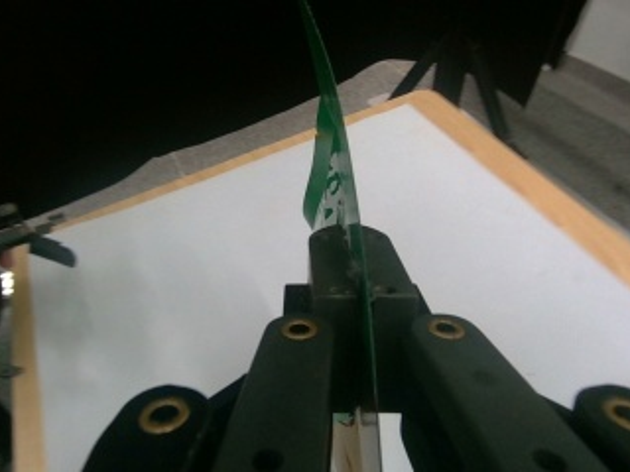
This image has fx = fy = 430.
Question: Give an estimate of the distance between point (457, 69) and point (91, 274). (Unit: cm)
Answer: 138.7 cm

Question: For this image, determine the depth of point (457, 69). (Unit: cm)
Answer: 145.9 cm

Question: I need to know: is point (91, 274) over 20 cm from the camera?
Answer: Yes

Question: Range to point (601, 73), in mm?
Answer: 1544 mm

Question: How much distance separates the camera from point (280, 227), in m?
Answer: 0.458 m

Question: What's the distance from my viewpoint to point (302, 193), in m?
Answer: 0.486 m

